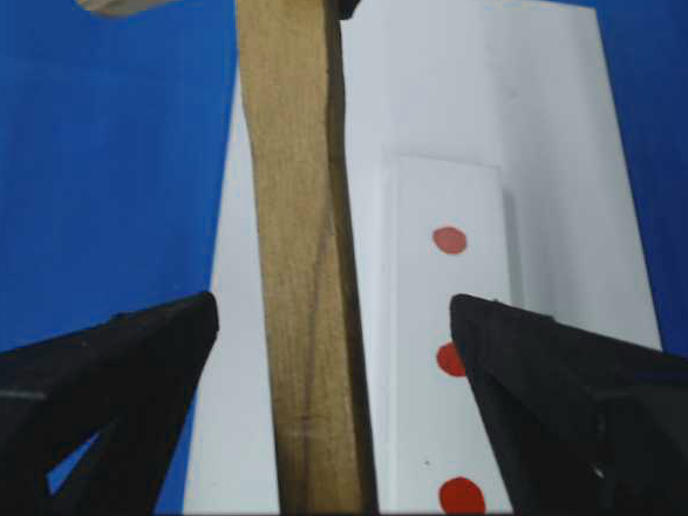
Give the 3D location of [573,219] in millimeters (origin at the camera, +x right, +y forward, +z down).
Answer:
(120, 396, -20)

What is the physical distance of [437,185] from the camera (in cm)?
37.9

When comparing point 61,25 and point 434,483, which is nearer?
point 434,483

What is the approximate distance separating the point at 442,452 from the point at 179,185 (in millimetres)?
180

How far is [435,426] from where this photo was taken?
0.320m

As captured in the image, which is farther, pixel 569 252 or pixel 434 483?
pixel 569 252

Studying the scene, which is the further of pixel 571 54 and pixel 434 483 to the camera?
pixel 571 54

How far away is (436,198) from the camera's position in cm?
37.5

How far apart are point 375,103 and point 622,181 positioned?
14.1 cm

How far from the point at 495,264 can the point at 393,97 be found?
12.0 centimetres

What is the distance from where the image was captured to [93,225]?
362 mm

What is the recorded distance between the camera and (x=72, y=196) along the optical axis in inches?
14.51

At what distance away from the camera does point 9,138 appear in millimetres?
381

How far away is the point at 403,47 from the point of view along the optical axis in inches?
17.48

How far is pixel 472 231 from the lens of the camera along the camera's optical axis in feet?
1.205

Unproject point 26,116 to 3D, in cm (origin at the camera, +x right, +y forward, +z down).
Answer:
(-16.2, 38.9, -7.2)

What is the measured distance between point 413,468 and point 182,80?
0.238 metres

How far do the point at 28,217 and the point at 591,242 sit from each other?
0.911 feet

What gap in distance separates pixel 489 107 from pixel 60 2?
0.816ft

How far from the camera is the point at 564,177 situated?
1.343 feet

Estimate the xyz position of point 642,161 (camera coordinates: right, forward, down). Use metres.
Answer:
(0.166, 0.422, -0.054)
